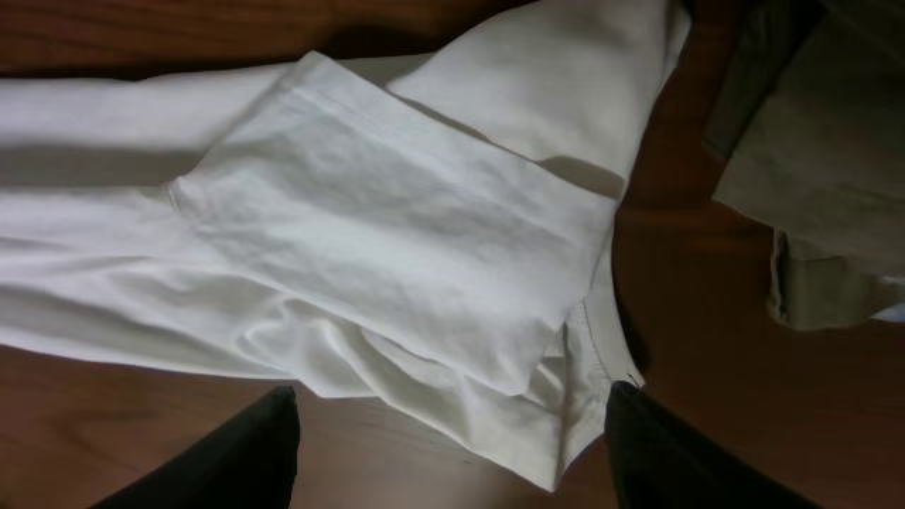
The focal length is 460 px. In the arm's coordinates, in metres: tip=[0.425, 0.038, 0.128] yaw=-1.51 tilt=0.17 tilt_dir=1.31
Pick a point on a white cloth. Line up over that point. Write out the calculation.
White cloth: at (136, 287)
Going straight down, the gripper lands at: (492, 237)
Gap right in the image ≈ -0.198 m
Gap up in the image ≈ -0.044 m
Image right, in the arm's axes = (cos(yaw), sin(yaw)) = (cos(-1.51), sin(-1.51)) = (0.061, -0.998)
Image up, in the arm's axes = (-sin(yaw), cos(yaw)) = (0.998, 0.061)
Move = gap right × image right + gap up × image up = -0.198 × (0.061, -0.998) + (-0.044) × (0.998, 0.061) = (-0.056, 0.195) m
Goal = tip + move = (0.425, 0.038) + (-0.056, 0.195) = (0.369, 0.233) m
Length of the move = √((-0.056)² + 0.195²) = 0.203 m
Already lined up (within 0.02 m)? 0.203 ≥ 0.02, so no
